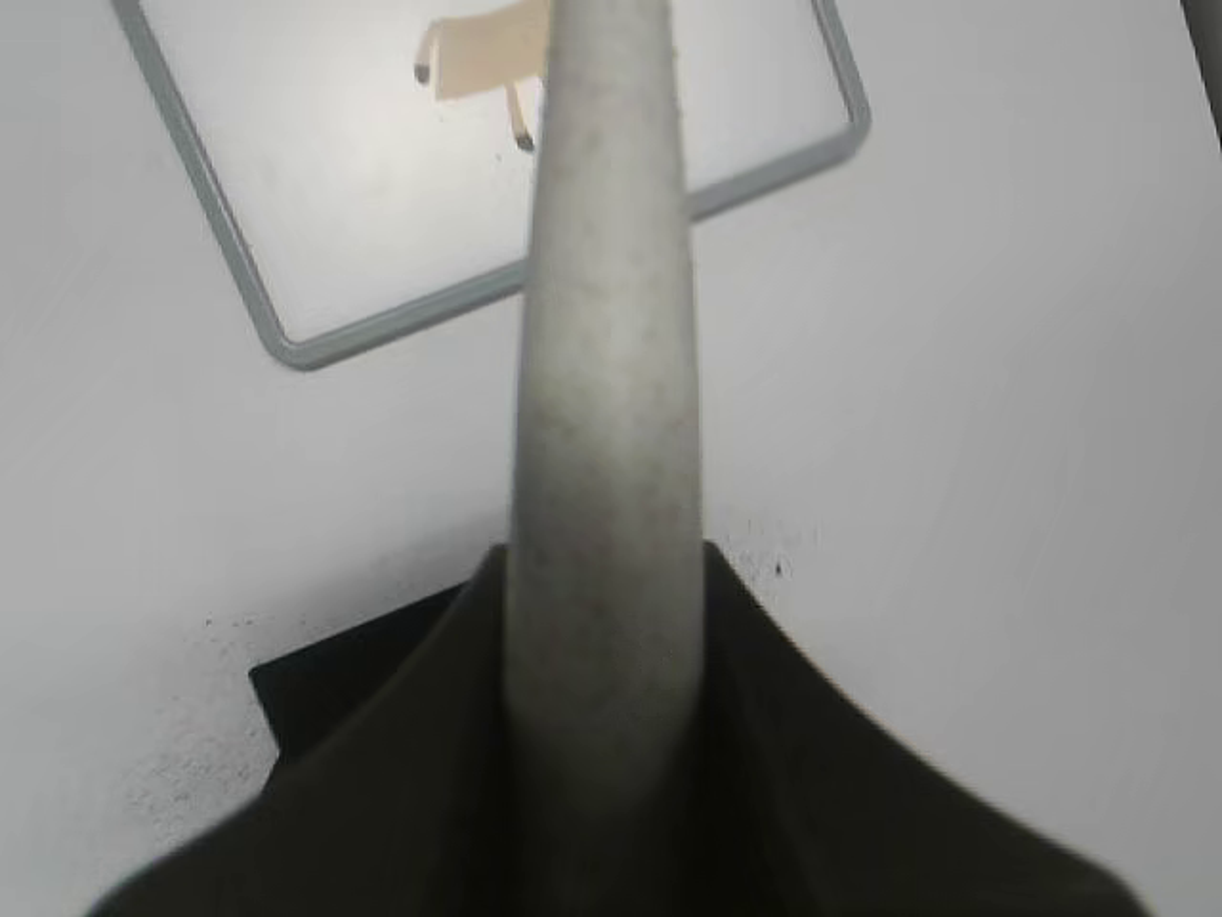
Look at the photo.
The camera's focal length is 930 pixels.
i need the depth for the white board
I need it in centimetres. 31.4
